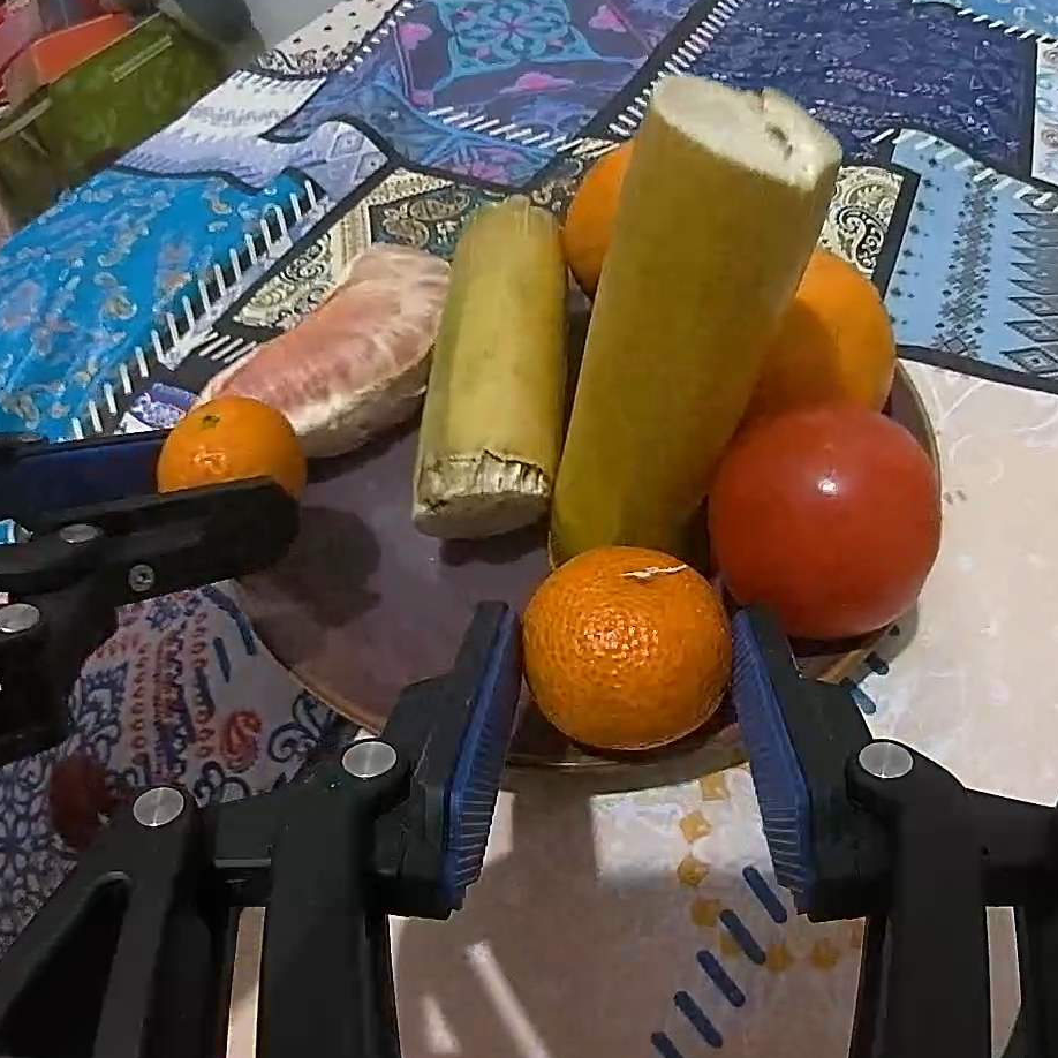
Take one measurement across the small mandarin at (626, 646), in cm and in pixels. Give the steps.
Actual span ≈ 3.6 cm
Opposite edges: (626, 546), (626, 752)
Apparent span = 752 − 546 = 206 px
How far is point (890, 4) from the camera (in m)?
0.356
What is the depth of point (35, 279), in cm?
26.4
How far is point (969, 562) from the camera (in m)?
0.164
